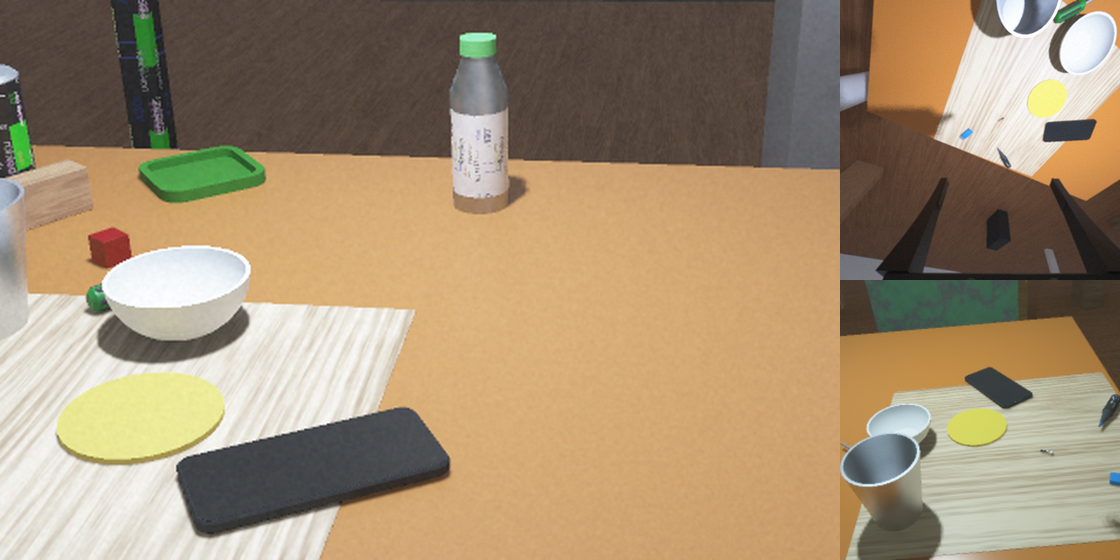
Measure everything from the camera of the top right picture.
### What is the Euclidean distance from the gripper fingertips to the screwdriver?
33.8 centimeters

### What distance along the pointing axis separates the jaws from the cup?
27.2 centimeters

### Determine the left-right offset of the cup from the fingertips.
right: 6.5 centimeters

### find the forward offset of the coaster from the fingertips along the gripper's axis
27.5 centimeters

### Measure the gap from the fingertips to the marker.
33.5 centimeters

